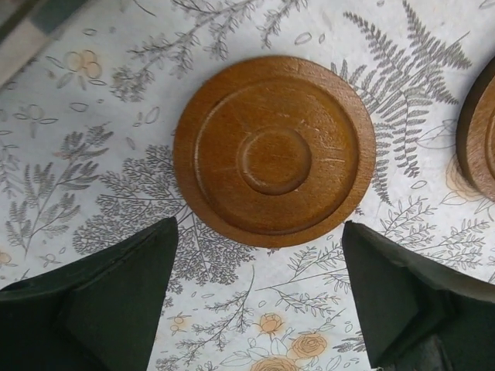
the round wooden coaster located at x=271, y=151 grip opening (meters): 0.107
